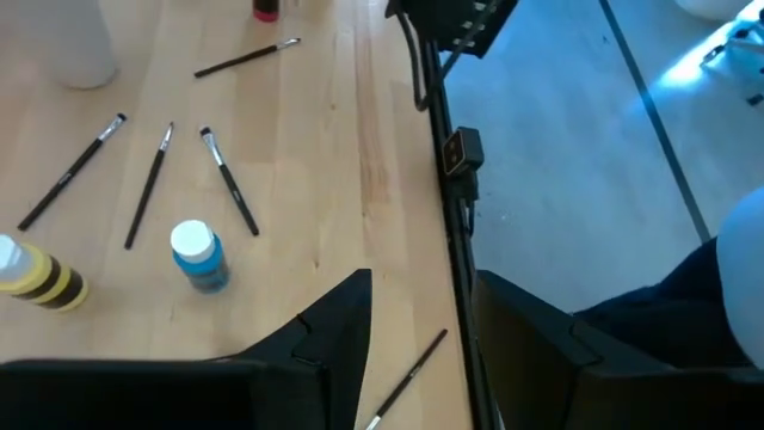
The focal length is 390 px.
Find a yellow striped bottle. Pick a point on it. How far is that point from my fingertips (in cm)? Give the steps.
Where the fingertips would meet: at (421, 286), depth ≈ 11.0 cm
Yellow striped bottle: at (41, 281), depth ≈ 26.3 cm
Ahead = object depth − fingertip depth = 26.3 − 11.0 = 15.3 cm
Right of the fingertips ≈ -24.7 cm
Down from the fingertips ≈ 2.4 cm
Straight-line distance = √(ahead² + right² + down²) = √(15.3² + (-24.7)² + 2.4²) = 29.2 cm
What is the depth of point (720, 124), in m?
2.149
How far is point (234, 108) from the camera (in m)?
0.433
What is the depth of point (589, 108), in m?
1.900
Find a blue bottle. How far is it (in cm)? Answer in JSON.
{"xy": [195, 240], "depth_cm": 26.7}
